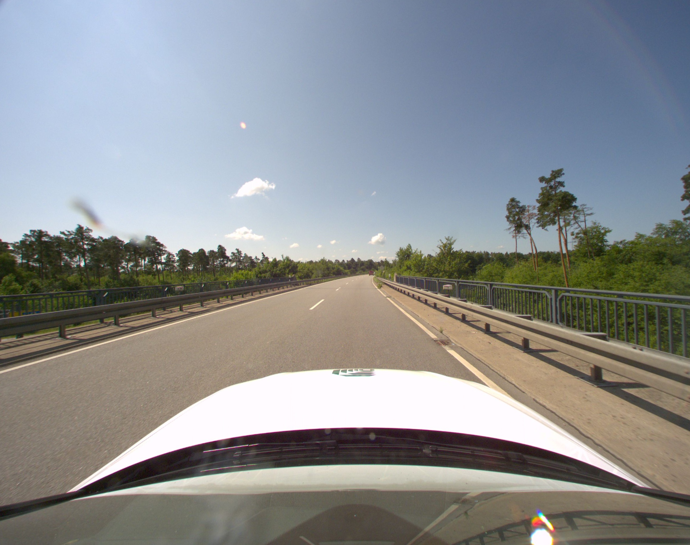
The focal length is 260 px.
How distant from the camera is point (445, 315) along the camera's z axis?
27.4ft

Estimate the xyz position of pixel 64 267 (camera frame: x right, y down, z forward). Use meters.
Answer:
(-84.39, -0.99, 76.45)

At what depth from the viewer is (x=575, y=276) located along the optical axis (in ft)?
128

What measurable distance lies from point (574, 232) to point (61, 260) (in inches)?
5283

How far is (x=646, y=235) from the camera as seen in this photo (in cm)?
5823

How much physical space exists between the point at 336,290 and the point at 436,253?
48.8ft

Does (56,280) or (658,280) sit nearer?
(658,280)

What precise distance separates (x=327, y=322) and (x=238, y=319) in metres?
3.06

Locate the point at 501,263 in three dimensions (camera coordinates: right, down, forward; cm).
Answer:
(3417, -157, 5815)

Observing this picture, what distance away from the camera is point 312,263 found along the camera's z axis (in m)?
68.6

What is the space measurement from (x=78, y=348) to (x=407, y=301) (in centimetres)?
1127

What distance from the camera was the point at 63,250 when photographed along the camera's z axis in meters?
63.7

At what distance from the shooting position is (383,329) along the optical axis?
6989mm

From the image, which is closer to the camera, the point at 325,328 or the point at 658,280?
the point at 325,328

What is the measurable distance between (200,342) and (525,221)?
6288cm

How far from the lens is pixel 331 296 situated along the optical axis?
16.9m

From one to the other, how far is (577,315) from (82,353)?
9.29 meters

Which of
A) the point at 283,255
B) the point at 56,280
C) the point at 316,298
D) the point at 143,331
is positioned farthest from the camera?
the point at 56,280

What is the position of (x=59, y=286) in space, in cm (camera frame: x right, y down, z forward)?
(-7186, 387, 6382)

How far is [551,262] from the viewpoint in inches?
2677

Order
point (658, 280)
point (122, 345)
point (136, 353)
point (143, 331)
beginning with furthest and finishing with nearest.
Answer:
point (658, 280)
point (143, 331)
point (122, 345)
point (136, 353)

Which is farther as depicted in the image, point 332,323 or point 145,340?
point 332,323

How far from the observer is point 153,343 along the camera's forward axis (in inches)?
224
